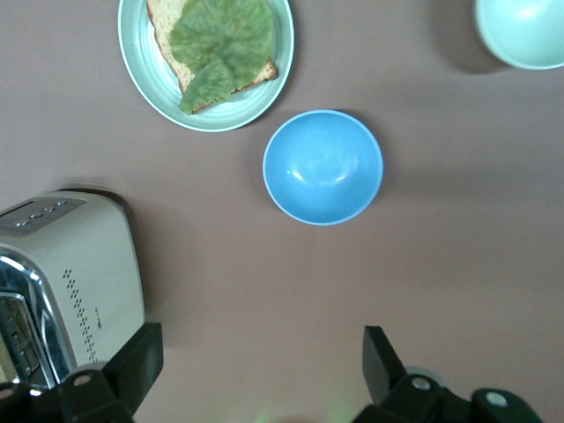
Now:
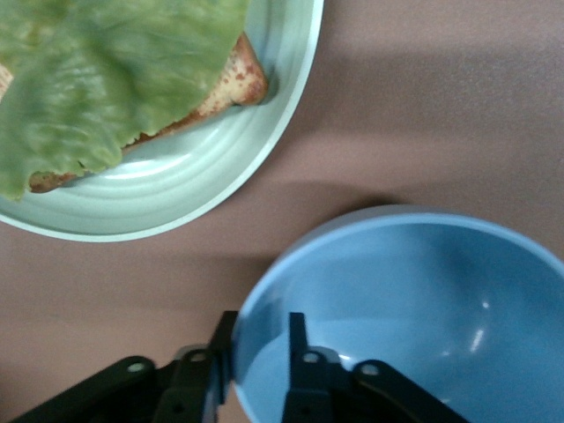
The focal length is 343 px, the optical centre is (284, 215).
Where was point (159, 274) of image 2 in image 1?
[230, 154]
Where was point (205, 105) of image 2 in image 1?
[256, 79]
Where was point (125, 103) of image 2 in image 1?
[232, 79]
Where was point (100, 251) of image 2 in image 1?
[206, 144]
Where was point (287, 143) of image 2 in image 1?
[284, 95]
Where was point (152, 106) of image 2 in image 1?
[239, 79]
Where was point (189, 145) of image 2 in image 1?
[247, 96]
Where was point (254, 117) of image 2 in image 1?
[271, 84]
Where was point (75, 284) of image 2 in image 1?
[193, 160]
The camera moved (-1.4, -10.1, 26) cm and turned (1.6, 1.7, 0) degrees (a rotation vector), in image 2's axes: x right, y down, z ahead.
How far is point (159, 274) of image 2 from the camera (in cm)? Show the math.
Match in image 1: (230, 154)
Lens distortion: small
Without the rotation = (230, 154) rotated by (-1.6, -1.7, 0) degrees = (220, 164)
Parallax in y = 164 - 274 = -110 px
Pixels from centre = 164 - 215 = -51 px
Depth = (focal length · move down - pixels from centre · move ahead) / parallax = (343 · (-10.1) - (-51) · 26) / (-110) = (-3464.3 - (-1326)) / (-110) = -2138.3 / (-110) = 19.4 cm
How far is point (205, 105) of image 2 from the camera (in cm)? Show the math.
Match in image 1: (256, 79)
Lens distortion: small
Without the rotation = (256, 79) rotated by (-1.6, -1.7, 0) degrees = (246, 90)
Parallax in x = 246 - 205 = 41 px
Pixels from centre = 246 - 284 = -38 px
Depth = (focal length · move right - pixels from centre · move ahead) / parallax = (343 · (-1.4) - (-38) · 26) / 41 = (-480.2 - (-988)) / 41 = 507.8 / 41 = 12.4 cm
